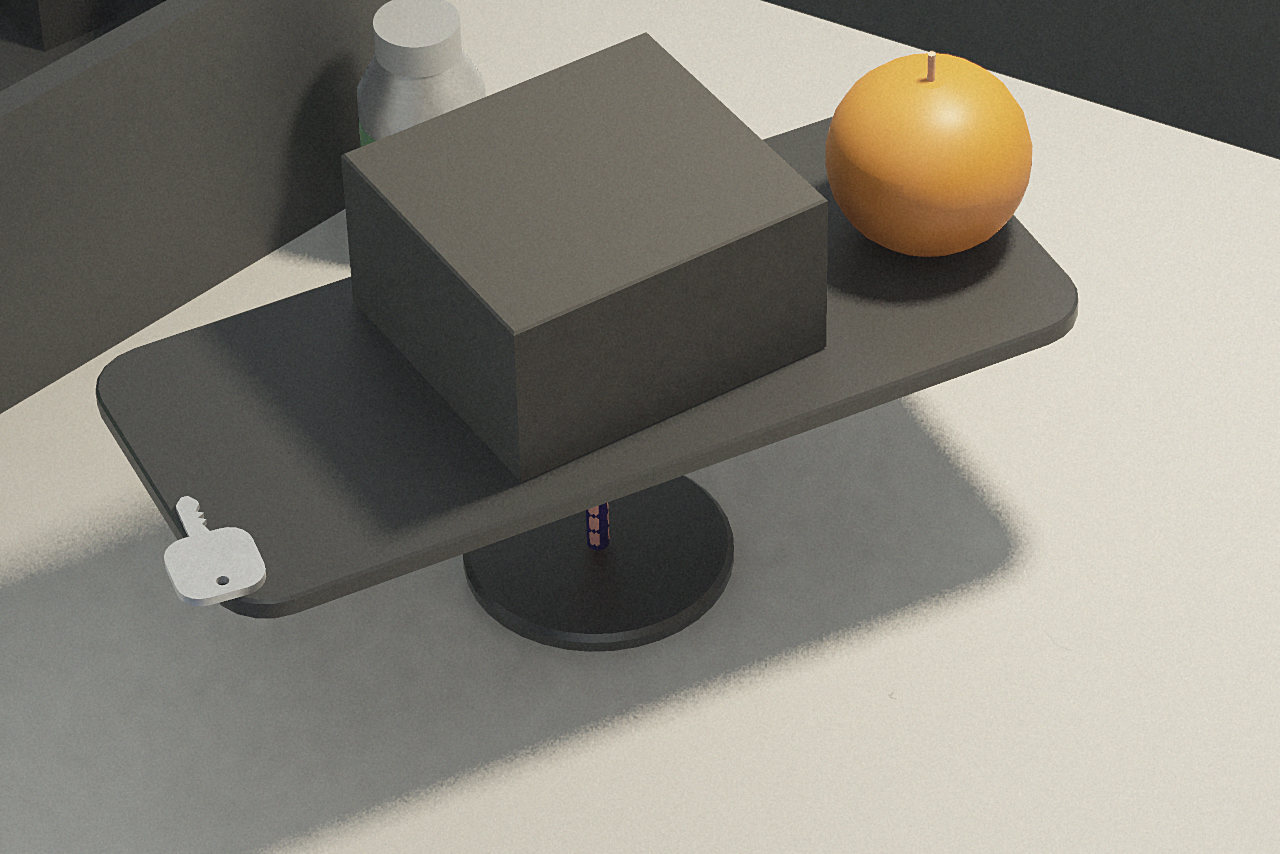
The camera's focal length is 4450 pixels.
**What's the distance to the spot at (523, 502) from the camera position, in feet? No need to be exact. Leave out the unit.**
4

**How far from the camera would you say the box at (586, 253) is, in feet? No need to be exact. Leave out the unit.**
4

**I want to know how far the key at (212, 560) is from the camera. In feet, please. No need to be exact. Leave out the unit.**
4

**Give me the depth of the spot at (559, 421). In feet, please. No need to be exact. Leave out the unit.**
4

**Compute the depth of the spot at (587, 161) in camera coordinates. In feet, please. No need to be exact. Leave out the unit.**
5

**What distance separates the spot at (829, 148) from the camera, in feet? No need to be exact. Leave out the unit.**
5

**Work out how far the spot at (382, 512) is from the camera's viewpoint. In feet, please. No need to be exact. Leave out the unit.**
4

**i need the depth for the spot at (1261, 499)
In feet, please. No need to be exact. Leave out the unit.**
5

